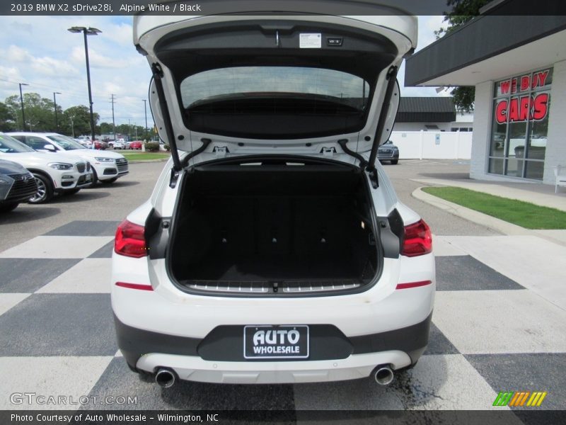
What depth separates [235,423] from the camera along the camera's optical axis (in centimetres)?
222

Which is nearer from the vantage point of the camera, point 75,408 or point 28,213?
point 75,408

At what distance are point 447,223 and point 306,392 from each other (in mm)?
5575

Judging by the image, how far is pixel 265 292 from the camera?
2094mm

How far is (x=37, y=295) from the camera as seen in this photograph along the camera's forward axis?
3965mm

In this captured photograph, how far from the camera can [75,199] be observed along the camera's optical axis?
9.85 meters

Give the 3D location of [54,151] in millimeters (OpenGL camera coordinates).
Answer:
(-6271, 1657, -11031)

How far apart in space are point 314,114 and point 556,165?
11.7 meters

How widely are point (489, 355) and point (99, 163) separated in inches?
445

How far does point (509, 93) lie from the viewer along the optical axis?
13.8 meters

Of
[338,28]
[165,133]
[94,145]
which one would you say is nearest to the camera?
[338,28]

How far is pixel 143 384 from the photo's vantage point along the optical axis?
2.55 m

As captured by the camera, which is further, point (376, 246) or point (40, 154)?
point (40, 154)

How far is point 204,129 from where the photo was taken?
2814 mm

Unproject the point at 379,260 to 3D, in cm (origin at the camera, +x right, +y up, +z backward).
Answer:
(54, -27, -225)

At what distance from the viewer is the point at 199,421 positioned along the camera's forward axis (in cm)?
224

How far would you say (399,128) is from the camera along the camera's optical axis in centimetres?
4300

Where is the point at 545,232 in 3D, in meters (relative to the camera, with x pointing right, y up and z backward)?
(4.03, -0.31, -6.17)

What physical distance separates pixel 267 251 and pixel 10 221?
6262mm

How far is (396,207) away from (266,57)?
46.4 inches

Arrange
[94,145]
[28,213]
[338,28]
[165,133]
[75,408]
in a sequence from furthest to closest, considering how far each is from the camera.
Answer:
[94,145], [28,213], [165,133], [75,408], [338,28]

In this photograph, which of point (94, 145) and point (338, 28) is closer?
point (338, 28)

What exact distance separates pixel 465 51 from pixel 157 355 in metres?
12.7
